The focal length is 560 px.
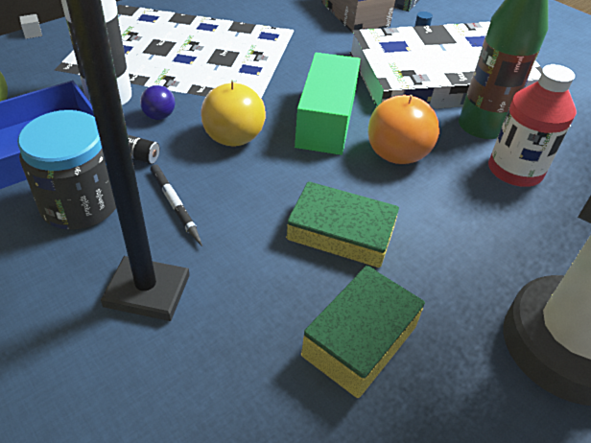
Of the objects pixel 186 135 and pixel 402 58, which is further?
pixel 402 58

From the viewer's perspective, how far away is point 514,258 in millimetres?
576

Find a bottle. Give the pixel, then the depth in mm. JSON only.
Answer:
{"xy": [534, 128], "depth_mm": 596}

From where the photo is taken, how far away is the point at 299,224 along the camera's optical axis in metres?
0.552

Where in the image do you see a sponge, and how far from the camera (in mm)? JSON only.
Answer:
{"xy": [342, 223], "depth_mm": 556}

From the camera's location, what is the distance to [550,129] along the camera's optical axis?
1.946 ft

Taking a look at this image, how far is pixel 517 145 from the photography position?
0.619 m

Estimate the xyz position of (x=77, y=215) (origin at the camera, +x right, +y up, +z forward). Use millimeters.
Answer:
(-216, 6, 547)

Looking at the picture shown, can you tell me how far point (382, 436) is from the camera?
0.443m

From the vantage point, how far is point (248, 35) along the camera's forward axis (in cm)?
85.6

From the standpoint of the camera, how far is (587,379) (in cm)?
44.9

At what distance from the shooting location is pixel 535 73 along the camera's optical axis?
2.469ft

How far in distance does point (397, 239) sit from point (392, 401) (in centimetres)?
17.7

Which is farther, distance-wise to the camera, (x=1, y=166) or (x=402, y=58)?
(x=402, y=58)

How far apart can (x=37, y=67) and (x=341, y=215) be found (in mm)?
503

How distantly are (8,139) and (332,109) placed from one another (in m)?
0.387

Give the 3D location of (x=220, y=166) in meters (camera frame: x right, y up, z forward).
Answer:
(-0.087, 0.064, 0.647)

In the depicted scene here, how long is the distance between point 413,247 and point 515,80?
237 mm

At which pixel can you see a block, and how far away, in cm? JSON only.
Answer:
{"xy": [31, 26], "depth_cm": 81.2}
